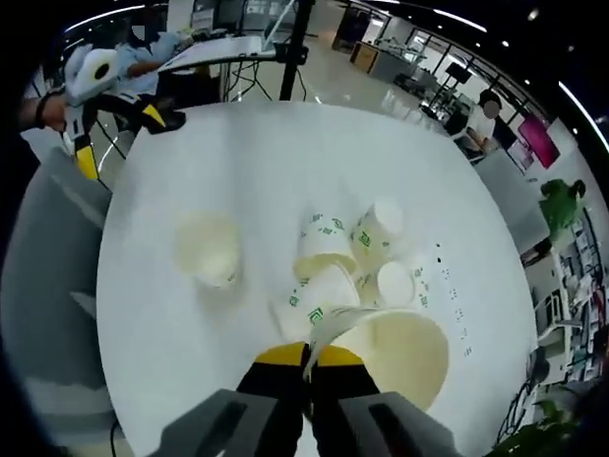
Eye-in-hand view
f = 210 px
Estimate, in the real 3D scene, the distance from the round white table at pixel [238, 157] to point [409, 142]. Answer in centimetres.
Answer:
51.6cm
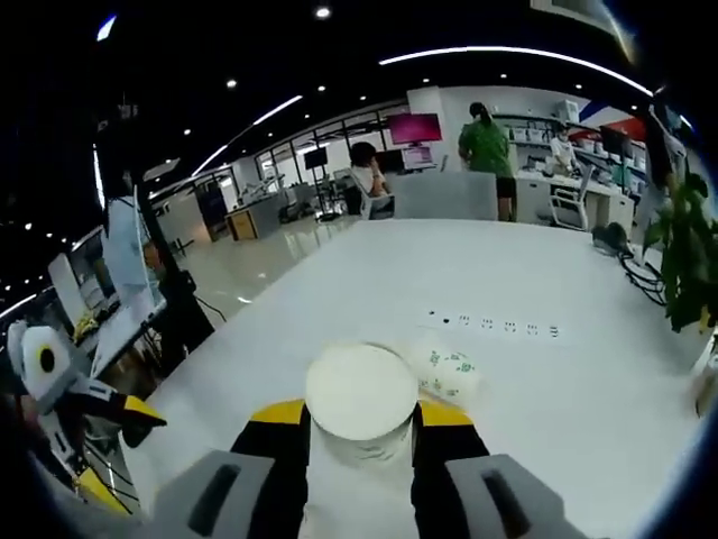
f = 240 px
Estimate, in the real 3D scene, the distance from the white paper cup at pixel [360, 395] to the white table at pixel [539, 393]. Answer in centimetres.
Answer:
28.2cm
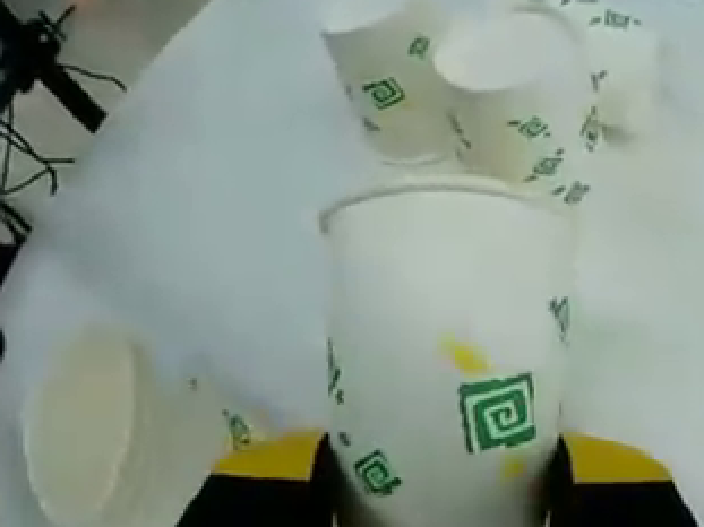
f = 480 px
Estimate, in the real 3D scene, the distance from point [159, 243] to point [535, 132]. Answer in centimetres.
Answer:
26.7cm
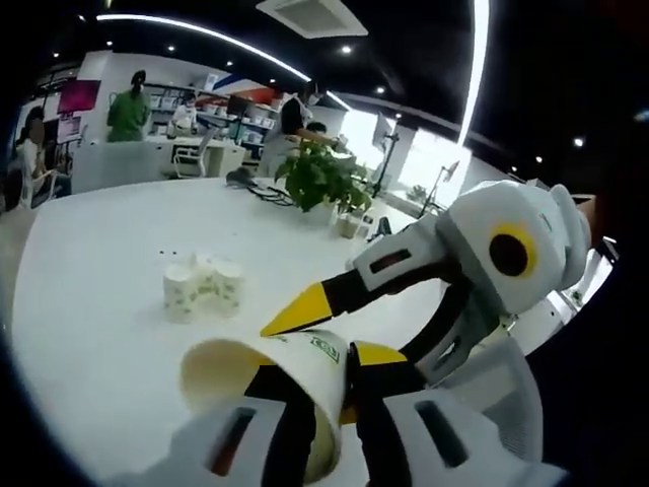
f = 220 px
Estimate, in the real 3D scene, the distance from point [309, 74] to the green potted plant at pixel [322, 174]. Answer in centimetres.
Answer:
484.5cm
